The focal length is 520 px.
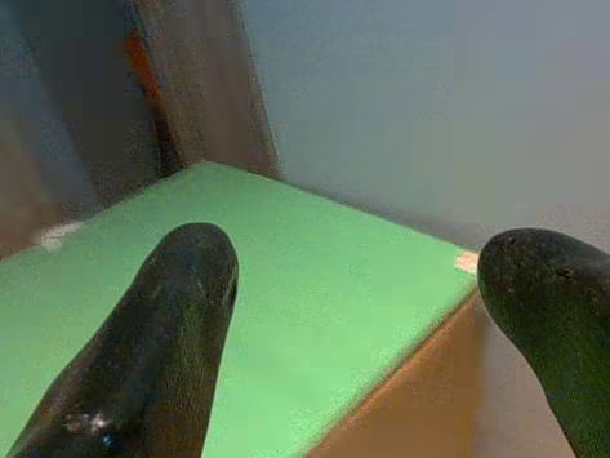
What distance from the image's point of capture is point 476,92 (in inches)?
15.98

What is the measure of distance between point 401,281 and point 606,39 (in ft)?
0.771

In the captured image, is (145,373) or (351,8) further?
(351,8)

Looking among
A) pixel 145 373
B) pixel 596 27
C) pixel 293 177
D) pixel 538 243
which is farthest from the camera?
pixel 293 177

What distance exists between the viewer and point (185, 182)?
711mm

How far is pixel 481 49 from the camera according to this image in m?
0.385

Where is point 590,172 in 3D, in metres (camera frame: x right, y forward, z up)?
(0.209, 0.369, 0.042)

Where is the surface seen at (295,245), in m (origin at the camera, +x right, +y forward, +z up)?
(-0.009, 0.516, -0.017)

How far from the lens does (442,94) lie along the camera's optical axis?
429 millimetres

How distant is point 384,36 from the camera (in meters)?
0.444

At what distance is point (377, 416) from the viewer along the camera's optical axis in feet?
1.314

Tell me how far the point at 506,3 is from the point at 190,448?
0.374 meters

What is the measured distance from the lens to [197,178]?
71.4 cm

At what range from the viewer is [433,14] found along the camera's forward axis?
1.311ft

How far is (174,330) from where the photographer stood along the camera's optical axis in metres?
0.069

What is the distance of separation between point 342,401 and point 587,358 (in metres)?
0.304

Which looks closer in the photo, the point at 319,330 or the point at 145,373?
the point at 145,373

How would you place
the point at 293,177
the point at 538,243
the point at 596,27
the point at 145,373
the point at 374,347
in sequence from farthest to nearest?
the point at 293,177 → the point at 374,347 → the point at 596,27 → the point at 538,243 → the point at 145,373

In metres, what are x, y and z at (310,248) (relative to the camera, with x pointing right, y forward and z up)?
(0.005, 0.510, -0.019)

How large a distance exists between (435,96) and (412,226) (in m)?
0.143

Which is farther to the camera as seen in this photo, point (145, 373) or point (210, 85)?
point (210, 85)

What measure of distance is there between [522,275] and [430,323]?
1.090ft
